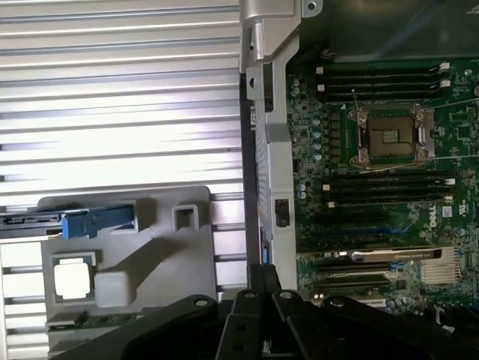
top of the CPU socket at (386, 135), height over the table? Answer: Measured up from the table, the highest point of the CPU socket at (386, 135) is at 0.6 inches.
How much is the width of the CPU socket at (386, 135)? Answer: Side to side, the width of the CPU socket at (386, 135) is about 3.5 inches.
